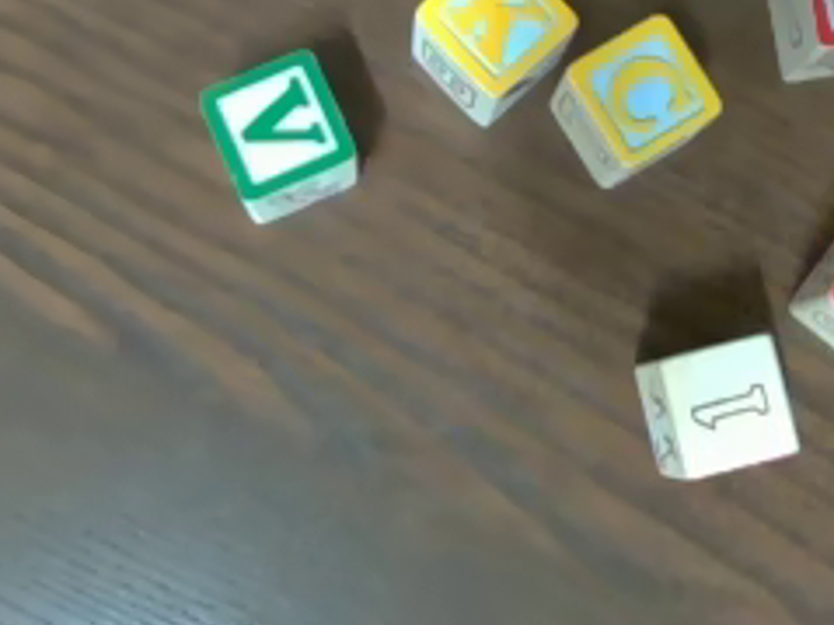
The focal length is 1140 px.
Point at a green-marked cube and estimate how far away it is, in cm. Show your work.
Pixel: (266, 109)
Edge pixels: (254, 72), (309, 200)
Size in pixels = √((309 - 254)² + (200 - 72)²) = 139 px
Real size ≈ 3.3 cm
Depth = focal length · real size / size in pixels = 1140 · 3.3 / 139 = 27.1 cm
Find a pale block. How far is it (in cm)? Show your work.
Pixel: (717, 396)
Edge pixels: (703, 351), (732, 470)
Size in pixels = √((732 - 703)² + (470 - 351)²) = 122 px
Real size ≈ 3.0 cm
Depth = focal length · real size / size in pixels = 1140 · 3.0 / 122 = 28.0 cm
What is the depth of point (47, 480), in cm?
29.7
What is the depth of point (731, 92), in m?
0.313
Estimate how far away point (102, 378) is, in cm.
29.9
